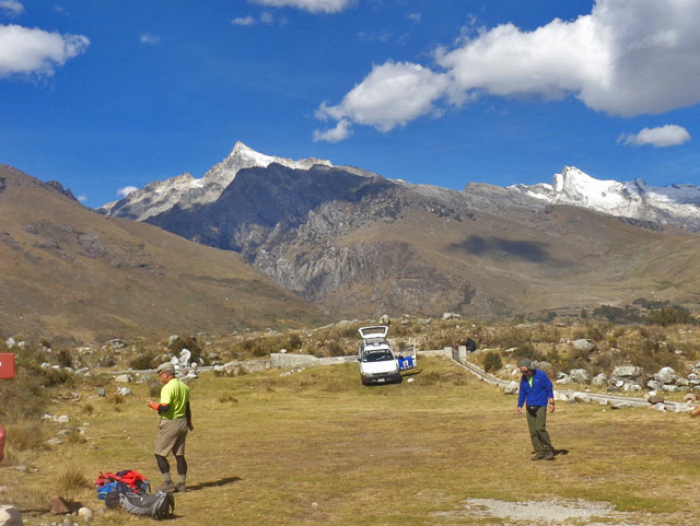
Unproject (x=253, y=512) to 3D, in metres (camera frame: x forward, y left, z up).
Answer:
(12.07, 1.61, -4.15)

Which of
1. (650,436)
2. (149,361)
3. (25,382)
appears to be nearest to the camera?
(650,436)

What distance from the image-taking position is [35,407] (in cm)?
2479

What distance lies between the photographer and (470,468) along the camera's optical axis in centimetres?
1546

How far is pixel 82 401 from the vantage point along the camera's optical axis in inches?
1143

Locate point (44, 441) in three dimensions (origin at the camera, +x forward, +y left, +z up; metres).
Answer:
(18.67, 7.85, -4.59)

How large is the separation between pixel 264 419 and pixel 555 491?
47.8 ft

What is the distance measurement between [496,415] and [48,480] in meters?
15.1

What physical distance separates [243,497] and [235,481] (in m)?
1.54

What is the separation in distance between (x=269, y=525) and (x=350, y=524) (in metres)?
1.25

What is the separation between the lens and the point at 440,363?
3912cm

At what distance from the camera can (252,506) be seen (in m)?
12.4

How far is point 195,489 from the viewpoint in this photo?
548 inches

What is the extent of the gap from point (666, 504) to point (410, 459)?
6454mm

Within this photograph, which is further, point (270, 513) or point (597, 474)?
point (597, 474)

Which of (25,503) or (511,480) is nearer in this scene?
(25,503)

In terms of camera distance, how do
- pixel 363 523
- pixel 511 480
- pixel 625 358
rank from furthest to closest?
1. pixel 625 358
2. pixel 511 480
3. pixel 363 523

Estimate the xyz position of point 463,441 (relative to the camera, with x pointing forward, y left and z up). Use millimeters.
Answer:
(19312, -3022, -4764)

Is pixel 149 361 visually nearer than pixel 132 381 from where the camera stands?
No

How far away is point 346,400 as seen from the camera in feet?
106

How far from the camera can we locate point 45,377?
31165mm

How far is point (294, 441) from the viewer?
20.4m

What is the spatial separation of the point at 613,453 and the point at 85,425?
16388mm
